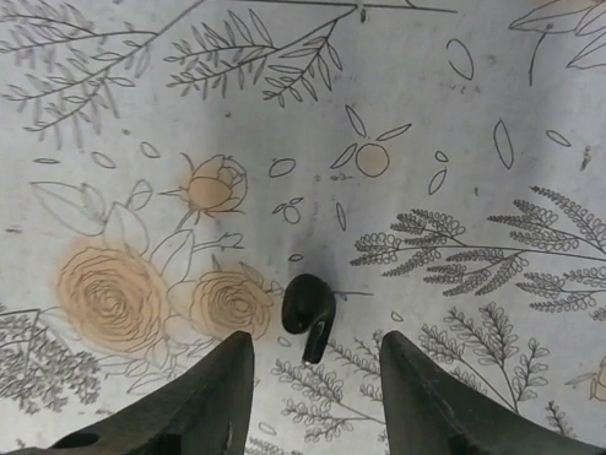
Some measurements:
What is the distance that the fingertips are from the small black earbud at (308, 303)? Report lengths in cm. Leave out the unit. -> 1.6
